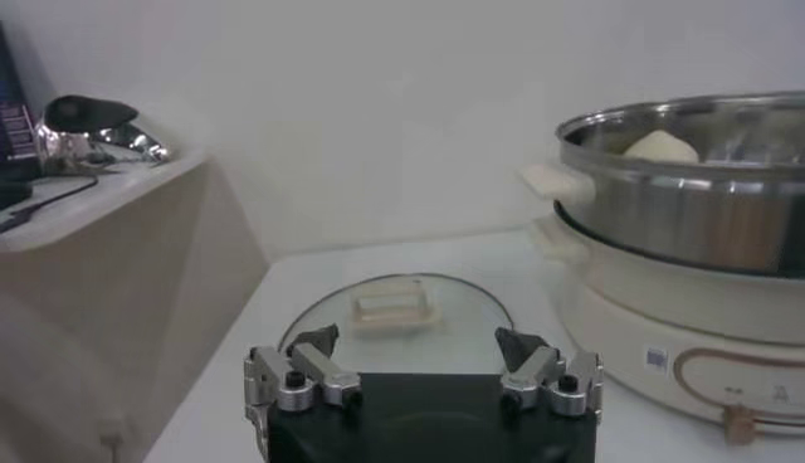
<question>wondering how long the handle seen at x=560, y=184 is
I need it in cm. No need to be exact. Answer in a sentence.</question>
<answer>From one end to the other, the handle seen at x=560, y=184 is roughly 7 cm.</answer>
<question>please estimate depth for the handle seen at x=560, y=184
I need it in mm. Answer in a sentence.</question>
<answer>The range from the camera to the handle seen at x=560, y=184 is 340 mm.</answer>
